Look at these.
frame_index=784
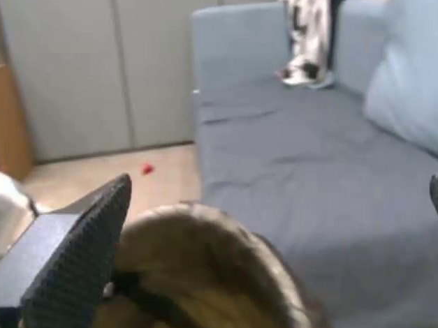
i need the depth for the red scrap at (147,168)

1.80 m.

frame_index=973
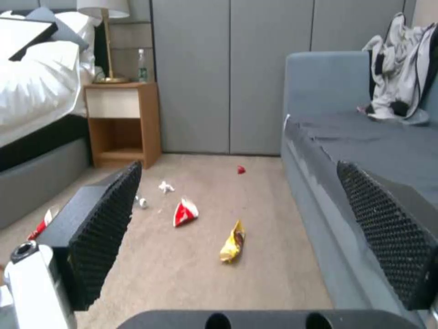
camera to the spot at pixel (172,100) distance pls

1.64 m.

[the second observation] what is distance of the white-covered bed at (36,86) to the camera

1.06 m.

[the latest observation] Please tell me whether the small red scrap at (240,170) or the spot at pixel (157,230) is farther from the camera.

The small red scrap at (240,170).

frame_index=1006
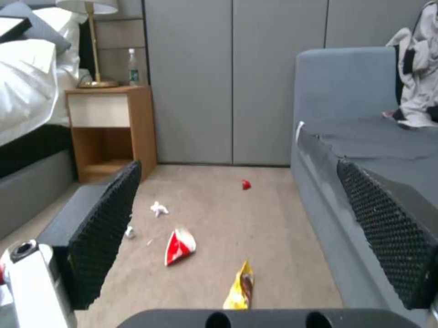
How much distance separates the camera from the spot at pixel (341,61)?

1.19 m.

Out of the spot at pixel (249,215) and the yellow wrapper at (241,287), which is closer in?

The yellow wrapper at (241,287).

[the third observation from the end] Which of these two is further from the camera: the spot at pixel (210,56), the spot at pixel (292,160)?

The spot at pixel (210,56).

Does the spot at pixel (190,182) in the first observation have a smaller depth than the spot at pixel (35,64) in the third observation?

Nope.

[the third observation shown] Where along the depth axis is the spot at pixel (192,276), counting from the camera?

0.70 m.

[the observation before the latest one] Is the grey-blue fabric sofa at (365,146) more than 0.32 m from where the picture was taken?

Yep.

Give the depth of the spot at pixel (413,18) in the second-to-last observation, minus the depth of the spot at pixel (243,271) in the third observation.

0.65 m.

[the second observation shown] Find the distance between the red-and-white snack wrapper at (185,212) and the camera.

0.99 m.

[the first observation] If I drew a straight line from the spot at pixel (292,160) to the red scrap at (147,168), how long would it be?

1.07 m.

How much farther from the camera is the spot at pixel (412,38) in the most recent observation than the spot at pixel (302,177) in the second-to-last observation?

0.15 m.

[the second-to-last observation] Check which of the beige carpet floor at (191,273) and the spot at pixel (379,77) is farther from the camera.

The spot at pixel (379,77).

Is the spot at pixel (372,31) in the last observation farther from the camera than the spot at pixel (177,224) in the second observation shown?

Yep.

